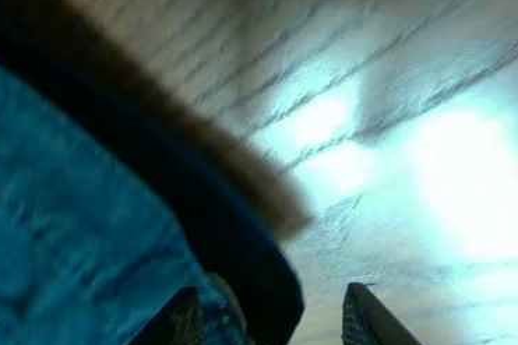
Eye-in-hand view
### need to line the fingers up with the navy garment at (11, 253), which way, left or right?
Left

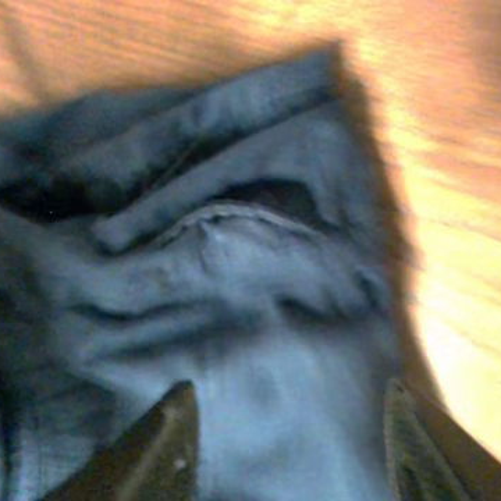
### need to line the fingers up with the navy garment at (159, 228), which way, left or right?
Left

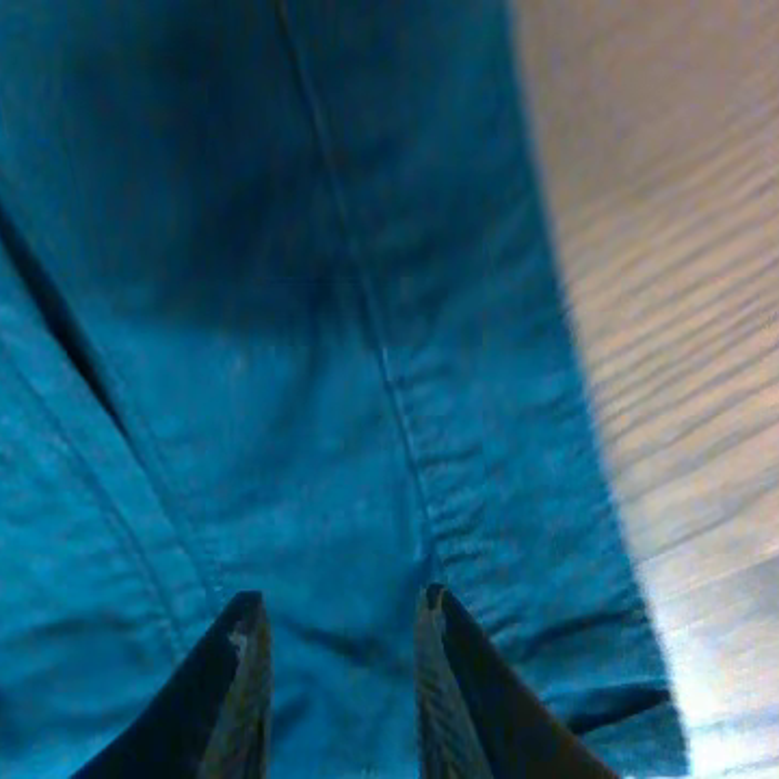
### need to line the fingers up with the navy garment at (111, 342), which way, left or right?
Left

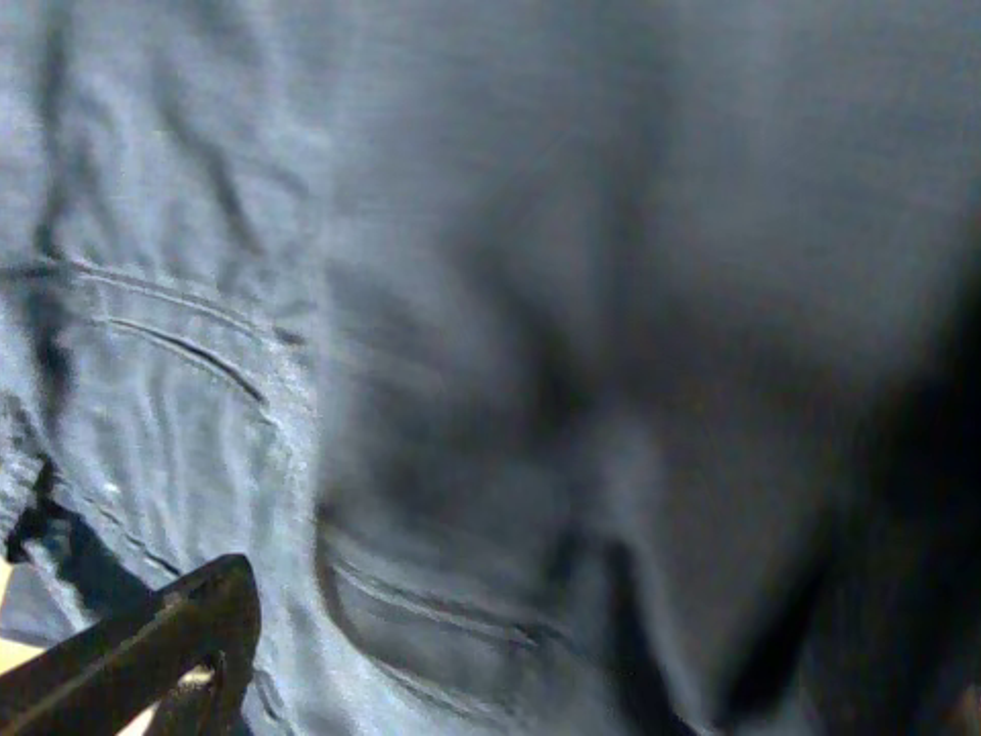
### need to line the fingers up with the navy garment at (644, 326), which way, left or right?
Right

